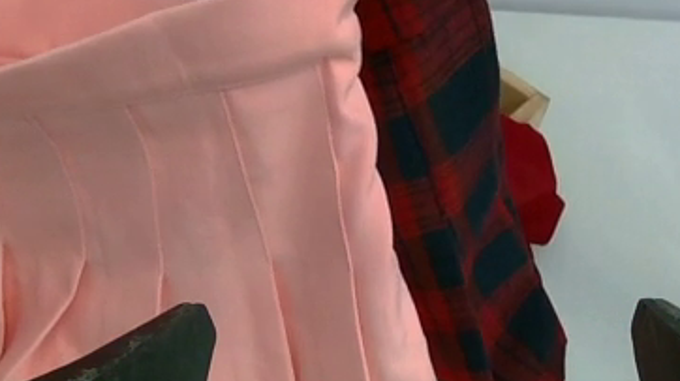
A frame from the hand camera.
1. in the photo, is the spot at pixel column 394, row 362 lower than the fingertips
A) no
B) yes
B)
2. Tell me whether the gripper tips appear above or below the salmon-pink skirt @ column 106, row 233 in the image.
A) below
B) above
A)
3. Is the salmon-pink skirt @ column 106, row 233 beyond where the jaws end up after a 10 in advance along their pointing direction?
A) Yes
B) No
B)
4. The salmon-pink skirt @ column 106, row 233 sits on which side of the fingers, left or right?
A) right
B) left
B)
